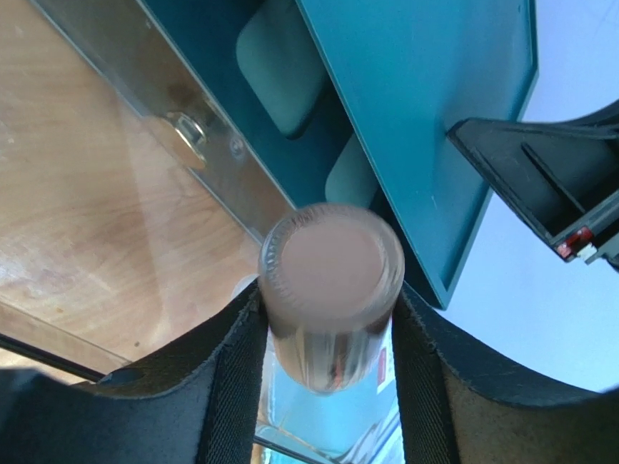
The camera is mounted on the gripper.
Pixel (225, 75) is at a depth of 22.9 cm.
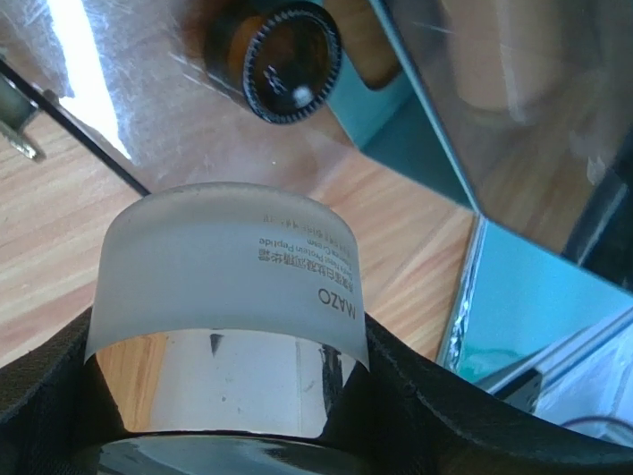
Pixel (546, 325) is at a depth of 52.9 cm.
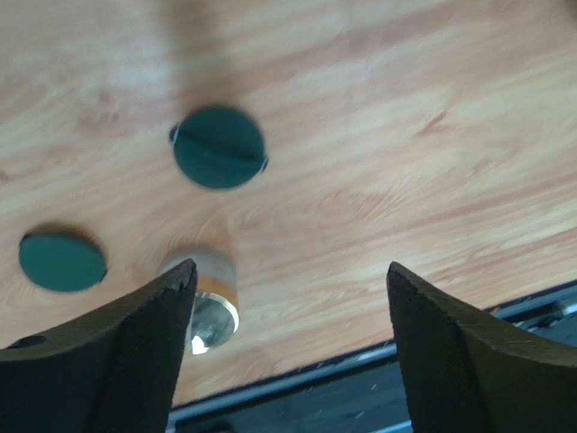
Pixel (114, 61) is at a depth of 20.1 cm.
